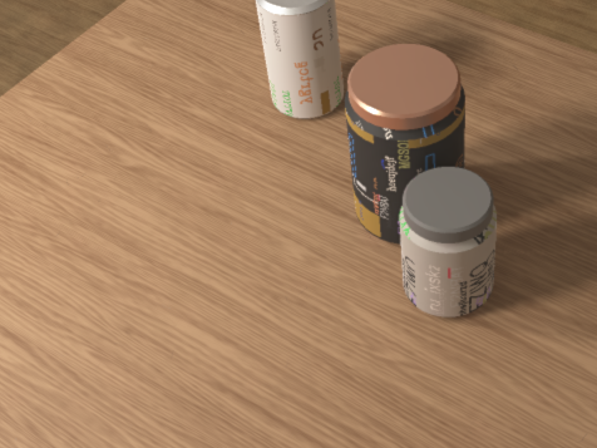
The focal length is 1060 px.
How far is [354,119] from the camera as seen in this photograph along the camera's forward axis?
2.532 feet

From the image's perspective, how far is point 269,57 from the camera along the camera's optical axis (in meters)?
0.92

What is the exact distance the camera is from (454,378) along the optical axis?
29.80 inches

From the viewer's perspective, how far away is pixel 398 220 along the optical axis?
2.684 ft

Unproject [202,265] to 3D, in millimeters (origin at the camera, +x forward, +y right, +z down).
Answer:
(855, -76, 33)

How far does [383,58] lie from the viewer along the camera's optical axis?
786 millimetres

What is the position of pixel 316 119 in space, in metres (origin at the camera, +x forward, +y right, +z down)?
(0.956, 0.016, -0.094)

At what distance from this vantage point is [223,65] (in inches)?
40.14

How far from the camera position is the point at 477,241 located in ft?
2.41

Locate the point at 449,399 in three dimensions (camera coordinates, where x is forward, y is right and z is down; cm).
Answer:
(74.6, 10.7, 12.4)

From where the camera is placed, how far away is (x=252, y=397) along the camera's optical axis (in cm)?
76.6

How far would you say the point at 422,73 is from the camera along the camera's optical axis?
30.31 inches
